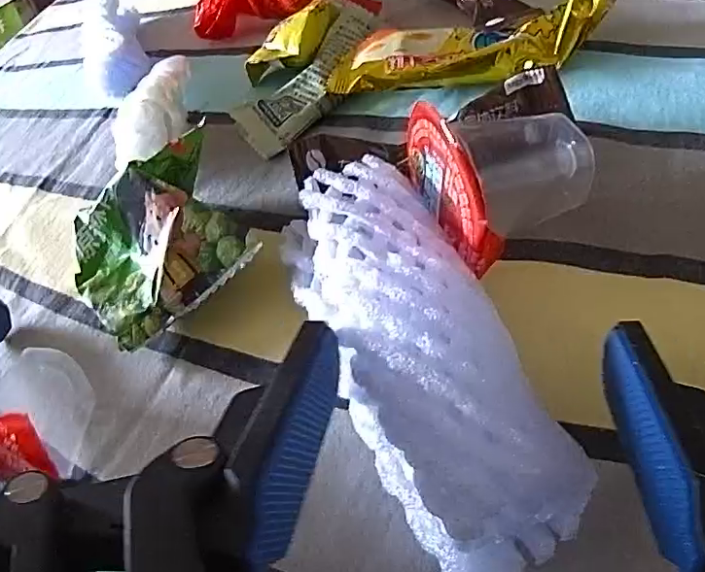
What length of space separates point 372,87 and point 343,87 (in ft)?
0.035

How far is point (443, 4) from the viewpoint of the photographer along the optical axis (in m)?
0.259

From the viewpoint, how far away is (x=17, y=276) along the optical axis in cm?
22.6

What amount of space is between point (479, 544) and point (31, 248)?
21.7cm

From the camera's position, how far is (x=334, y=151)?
174 millimetres

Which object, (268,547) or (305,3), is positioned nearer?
(268,547)

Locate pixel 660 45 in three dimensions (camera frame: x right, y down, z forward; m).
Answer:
(0.118, -0.092, 0.196)

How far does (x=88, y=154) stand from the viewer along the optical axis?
26.7cm

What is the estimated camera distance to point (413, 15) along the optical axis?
0.854 feet

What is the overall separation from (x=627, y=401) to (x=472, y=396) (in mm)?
28

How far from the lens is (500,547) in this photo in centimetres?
10.1

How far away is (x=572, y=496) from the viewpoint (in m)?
0.101

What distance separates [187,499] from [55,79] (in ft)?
1.174

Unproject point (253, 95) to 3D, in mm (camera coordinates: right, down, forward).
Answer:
(-46, -82, 255)

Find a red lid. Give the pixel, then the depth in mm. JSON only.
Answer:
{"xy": [462, 186], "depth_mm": 133}

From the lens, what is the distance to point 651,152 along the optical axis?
16.7cm

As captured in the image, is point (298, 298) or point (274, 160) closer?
point (298, 298)

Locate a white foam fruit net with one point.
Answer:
(433, 361)

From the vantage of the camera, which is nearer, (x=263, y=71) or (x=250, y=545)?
(x=250, y=545)
